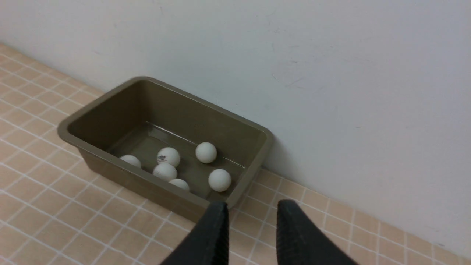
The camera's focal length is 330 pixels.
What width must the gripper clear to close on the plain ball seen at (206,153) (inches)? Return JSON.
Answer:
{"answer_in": 1.6}
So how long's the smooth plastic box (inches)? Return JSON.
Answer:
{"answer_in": 12.1}
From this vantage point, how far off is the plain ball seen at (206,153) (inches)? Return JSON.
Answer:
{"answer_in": 24.6}
